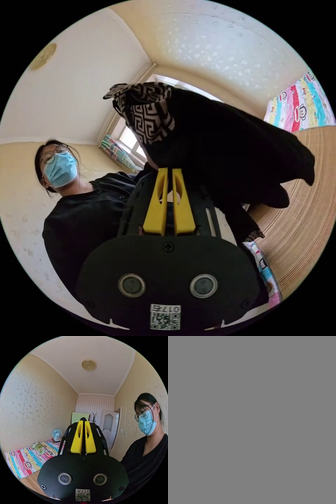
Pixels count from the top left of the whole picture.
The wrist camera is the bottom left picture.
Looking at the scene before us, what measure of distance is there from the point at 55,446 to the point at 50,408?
4.163ft

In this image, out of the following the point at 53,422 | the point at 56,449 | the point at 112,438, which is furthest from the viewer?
the point at 112,438

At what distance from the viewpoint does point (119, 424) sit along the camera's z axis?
169.6cm

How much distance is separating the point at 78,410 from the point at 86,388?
4.676 feet

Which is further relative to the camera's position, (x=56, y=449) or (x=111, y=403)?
(x=111, y=403)

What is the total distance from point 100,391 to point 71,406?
76.31 inches

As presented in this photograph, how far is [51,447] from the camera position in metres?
1.178

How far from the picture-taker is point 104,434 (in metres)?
2.563

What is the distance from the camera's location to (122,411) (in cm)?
157.2

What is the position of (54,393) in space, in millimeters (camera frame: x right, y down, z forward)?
(-1121, -1028, 1402)

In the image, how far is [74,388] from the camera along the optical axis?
2466mm

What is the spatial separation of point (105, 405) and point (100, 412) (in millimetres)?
559

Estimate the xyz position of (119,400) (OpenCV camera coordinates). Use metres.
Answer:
(1.653, -1.035, 1.918)

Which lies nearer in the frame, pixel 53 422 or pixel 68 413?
pixel 53 422

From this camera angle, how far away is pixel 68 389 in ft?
6.837

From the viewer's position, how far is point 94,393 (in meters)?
2.860

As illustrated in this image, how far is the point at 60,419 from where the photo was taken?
205.2 cm
